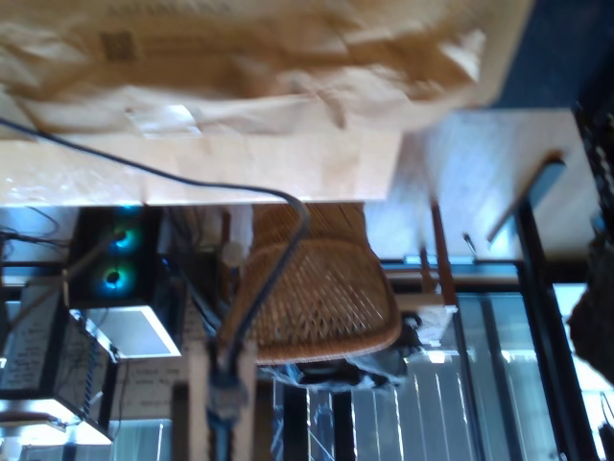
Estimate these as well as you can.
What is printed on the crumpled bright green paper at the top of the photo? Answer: The paper is brown, not green.
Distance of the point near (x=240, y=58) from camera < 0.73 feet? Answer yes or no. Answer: no
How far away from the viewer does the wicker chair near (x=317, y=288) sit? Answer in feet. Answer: 5.0
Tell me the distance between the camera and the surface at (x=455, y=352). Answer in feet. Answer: 9.1
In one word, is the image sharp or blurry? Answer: Blurry
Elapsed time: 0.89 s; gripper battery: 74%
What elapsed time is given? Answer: The elapsed time is 0.89 s.
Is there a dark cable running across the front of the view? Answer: Yes, there is.
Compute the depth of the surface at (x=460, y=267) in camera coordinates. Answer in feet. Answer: 8.3
